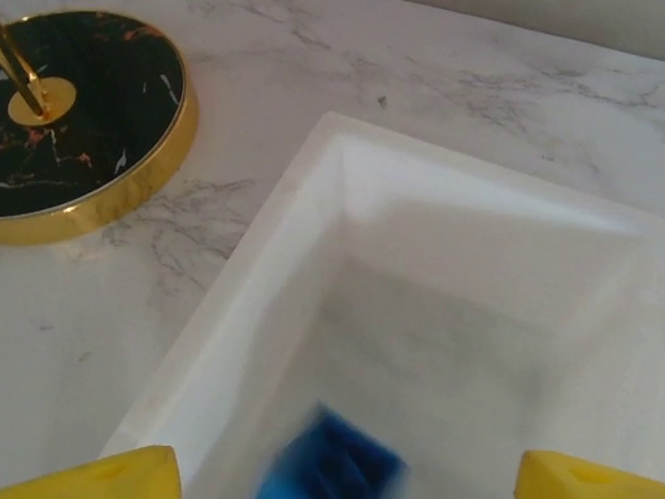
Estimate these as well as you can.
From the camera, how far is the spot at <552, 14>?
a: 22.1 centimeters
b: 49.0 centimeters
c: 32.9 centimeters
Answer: c
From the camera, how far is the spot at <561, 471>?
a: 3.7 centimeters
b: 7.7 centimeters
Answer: b
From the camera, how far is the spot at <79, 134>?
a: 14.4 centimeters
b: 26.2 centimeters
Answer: b
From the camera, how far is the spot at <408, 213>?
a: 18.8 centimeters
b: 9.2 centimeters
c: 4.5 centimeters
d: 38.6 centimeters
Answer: a
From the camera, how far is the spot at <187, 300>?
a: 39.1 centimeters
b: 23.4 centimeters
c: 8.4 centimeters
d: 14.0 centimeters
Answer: b
